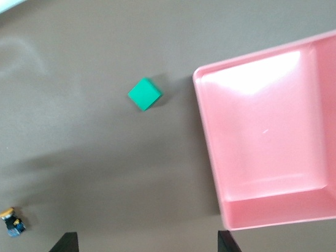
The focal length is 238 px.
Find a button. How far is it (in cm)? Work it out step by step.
Position in the image: (11, 222)
Opposite edges: (5, 210), (19, 234)
Size in the image = √((19 − 5)² + (234 − 210)²) = 28 px
True size ≈ 8.0 cm
Depth = focal length × true size / size in the image = 238 × 8.0 / 28 = 68.0 cm
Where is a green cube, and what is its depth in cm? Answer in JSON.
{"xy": [144, 93], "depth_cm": 47.5}
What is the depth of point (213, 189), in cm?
56.4
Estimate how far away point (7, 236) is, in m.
0.71
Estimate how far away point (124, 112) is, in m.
0.55
